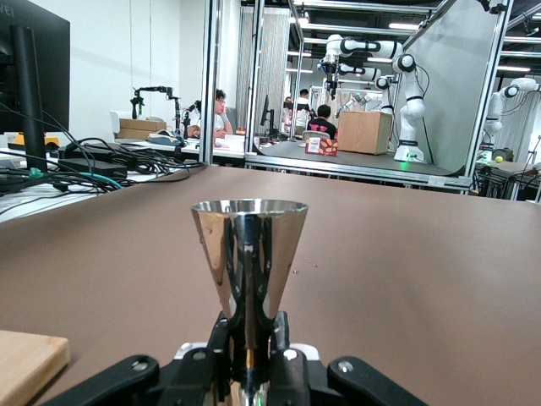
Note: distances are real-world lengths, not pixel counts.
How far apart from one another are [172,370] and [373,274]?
35.0cm

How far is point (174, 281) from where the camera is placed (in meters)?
0.36

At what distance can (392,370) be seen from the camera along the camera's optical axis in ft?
0.84

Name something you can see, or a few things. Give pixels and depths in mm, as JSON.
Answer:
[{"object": "jigger", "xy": [248, 256], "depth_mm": 107}]

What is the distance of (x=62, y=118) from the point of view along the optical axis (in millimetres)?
969

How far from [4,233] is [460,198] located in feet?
3.79

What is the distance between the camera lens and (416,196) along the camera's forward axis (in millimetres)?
1014

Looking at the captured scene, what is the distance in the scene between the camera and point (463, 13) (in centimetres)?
208.2

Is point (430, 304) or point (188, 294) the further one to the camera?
point (430, 304)

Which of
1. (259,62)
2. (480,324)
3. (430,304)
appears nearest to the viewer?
(480,324)

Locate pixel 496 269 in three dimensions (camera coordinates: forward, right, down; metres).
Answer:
(0.477, 0.328, 0.092)

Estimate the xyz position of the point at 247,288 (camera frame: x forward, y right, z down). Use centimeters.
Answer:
(11.2, -0.9, 2.8)

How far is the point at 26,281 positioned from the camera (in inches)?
13.08

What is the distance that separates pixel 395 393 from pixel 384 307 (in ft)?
0.88

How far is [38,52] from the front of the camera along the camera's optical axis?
0.84 meters

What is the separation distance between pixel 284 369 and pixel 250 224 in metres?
0.05

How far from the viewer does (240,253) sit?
0.351ft

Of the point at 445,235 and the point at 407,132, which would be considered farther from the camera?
the point at 407,132
